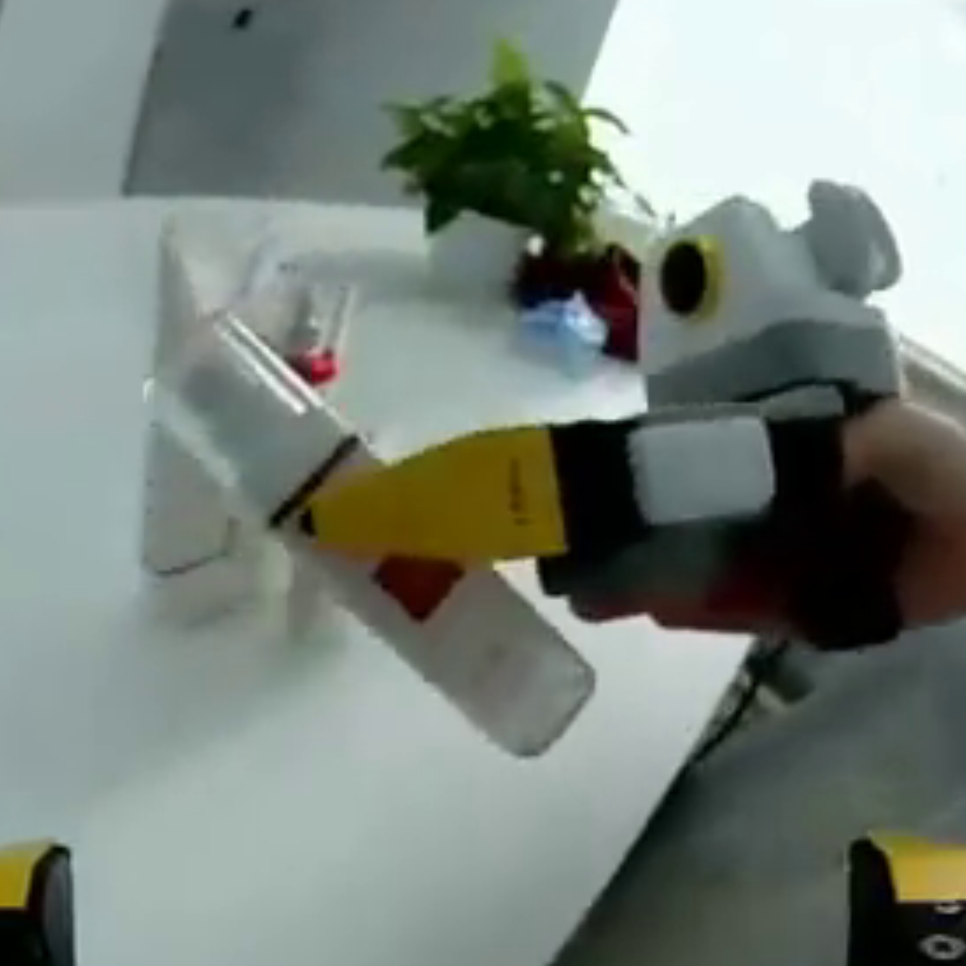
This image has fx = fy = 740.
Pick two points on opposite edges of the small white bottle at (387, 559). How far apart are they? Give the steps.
Actual size ≈ 12.3 cm
Edges: (177, 352), (563, 734)
Size in pixels = √((563 − 177)² + (734 − 352)²) = 543 px
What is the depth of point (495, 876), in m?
0.278
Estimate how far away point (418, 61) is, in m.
2.424
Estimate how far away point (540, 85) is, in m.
0.977
